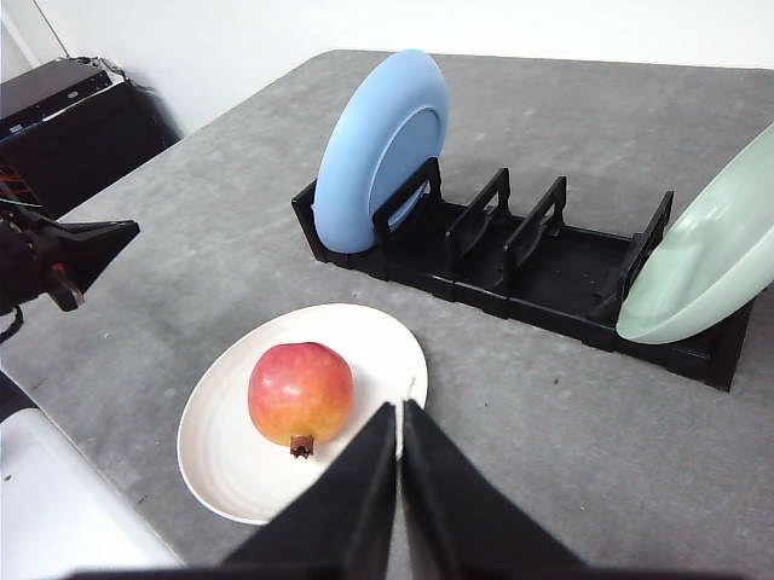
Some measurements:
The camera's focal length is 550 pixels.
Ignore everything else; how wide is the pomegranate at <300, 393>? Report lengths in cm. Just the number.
7.9
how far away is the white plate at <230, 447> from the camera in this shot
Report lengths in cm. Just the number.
42.6
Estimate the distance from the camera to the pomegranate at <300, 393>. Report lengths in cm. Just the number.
37.7
